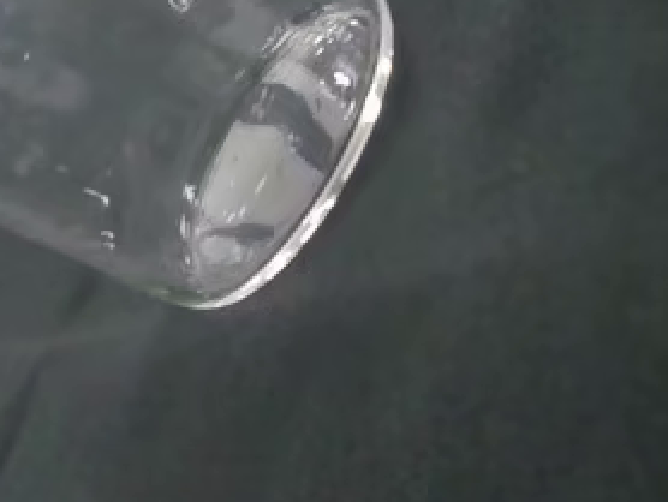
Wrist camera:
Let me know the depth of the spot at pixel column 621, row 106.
Somewhere near 17.1cm.
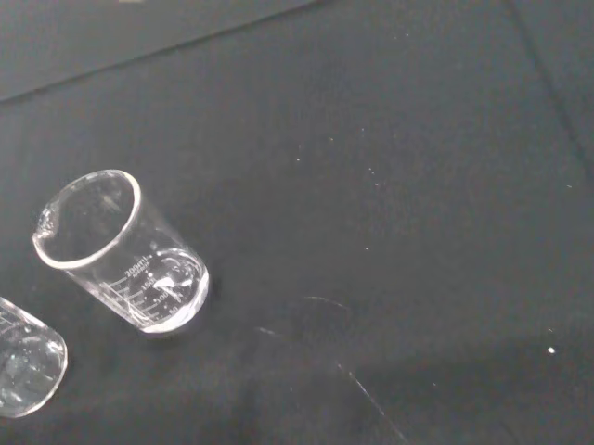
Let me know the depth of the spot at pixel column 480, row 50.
Somewhere near 44.0cm.
